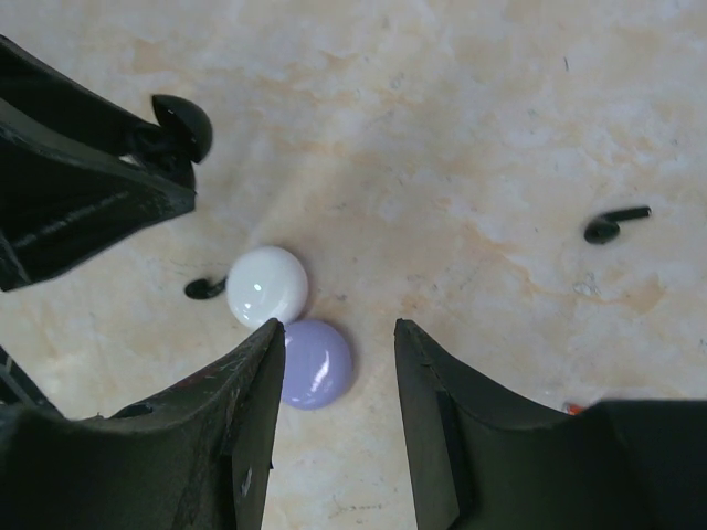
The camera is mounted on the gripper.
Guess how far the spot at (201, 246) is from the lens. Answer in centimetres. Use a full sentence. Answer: The range from the camera to the spot at (201, 246) is 28.2 cm.
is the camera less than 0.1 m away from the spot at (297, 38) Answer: no
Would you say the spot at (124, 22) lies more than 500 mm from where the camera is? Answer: no
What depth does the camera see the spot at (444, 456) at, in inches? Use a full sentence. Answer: The spot at (444, 456) lies at roughly 3.0 in from the camera.
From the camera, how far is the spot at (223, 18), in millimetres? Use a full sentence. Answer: The spot at (223, 18) lies at roughly 295 mm from the camera.
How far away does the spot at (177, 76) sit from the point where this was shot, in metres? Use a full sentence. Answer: The spot at (177, 76) appears at a camera distance of 0.301 m.
